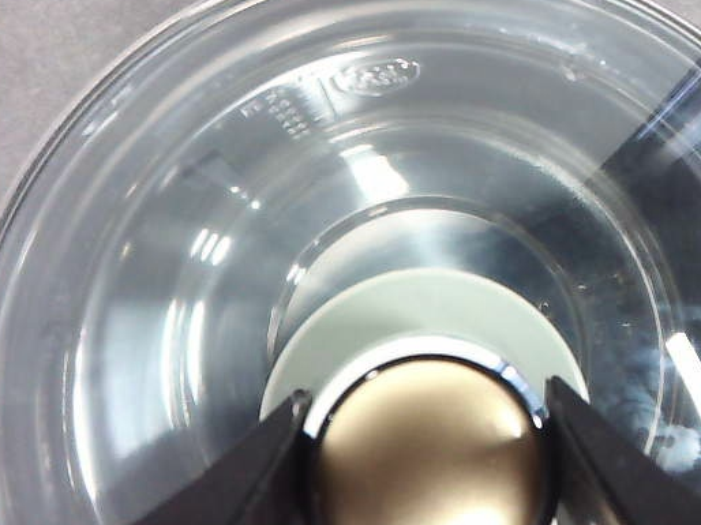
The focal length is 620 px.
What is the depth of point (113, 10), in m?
0.309
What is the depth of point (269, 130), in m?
0.184
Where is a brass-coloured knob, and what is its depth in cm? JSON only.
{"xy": [430, 462], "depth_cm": 9.3}
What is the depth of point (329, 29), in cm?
16.8
